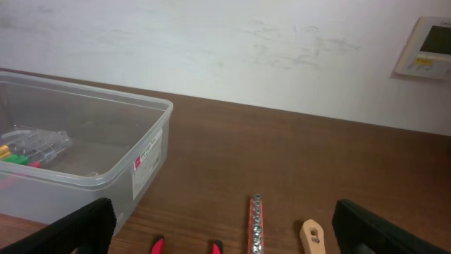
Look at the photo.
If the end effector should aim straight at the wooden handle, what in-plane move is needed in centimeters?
11.0 right / 16.7 down
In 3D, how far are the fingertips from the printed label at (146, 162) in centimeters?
20.7
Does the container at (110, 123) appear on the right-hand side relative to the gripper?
no
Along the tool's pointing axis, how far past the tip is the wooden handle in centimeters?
13.1
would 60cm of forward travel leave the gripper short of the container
no
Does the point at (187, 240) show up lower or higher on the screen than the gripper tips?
lower
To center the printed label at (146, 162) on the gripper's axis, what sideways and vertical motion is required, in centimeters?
9.5 left / 8.5 down
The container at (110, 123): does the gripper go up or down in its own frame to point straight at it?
down
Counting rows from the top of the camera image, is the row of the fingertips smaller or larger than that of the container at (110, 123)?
larger
